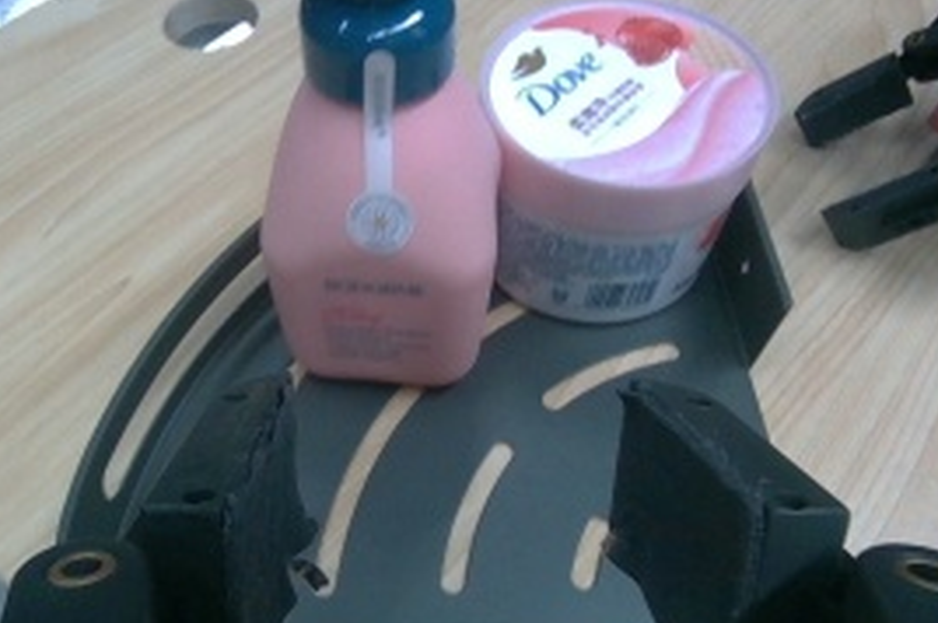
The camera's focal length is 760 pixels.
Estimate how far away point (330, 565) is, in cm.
24.5
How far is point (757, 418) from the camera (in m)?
0.265
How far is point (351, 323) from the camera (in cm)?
23.9
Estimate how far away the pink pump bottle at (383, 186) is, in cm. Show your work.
Physical span: about 6.3 cm
Opposite edges: (272, 183), (496, 191)
Span in the image = sqrt((496 - 272)^2 + (191 - 183)^2) = 224 px
Distance from the camera = focal length * physical span / span in the image = 760 * 6.3 / 224 = 21.4 cm
